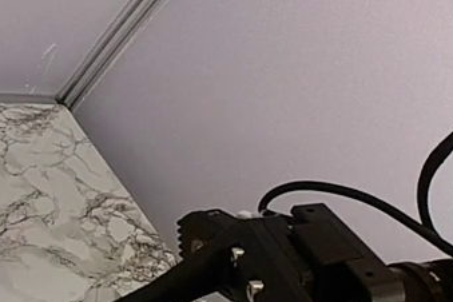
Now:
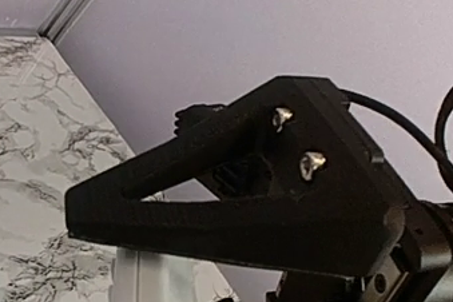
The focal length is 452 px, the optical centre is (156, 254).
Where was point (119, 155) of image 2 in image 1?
[134, 222]
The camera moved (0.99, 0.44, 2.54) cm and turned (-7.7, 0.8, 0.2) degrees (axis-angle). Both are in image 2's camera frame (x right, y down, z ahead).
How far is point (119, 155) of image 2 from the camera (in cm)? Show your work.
Same point in image 1: (134, 222)
Lens distortion: small
Without the rotation = (134, 222) rotated by (7.7, -0.8, -0.2) degrees = (127, 160)
Shift in x = 127 - 119 = 8 px, too small to triangulate
Depth by eye ≈ 64.6 cm
